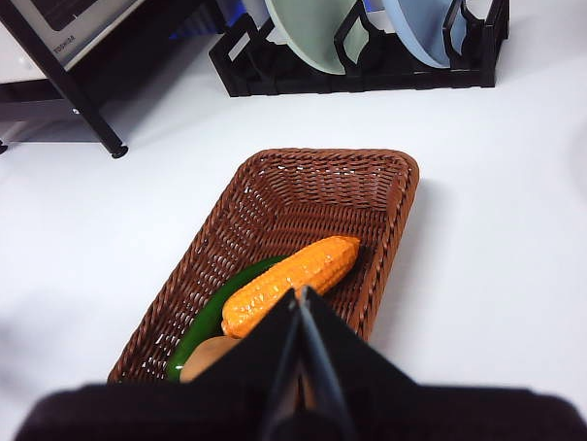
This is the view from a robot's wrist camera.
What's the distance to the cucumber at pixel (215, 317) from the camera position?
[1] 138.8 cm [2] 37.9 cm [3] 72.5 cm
2

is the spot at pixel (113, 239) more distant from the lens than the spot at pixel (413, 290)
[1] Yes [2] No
1

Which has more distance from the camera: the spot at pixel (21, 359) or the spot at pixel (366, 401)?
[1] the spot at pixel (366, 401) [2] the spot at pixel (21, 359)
2

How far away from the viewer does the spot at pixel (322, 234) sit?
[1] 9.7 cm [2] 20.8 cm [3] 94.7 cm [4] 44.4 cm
4

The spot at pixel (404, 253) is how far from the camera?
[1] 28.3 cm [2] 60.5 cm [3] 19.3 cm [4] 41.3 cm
4

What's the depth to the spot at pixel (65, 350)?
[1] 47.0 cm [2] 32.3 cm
1

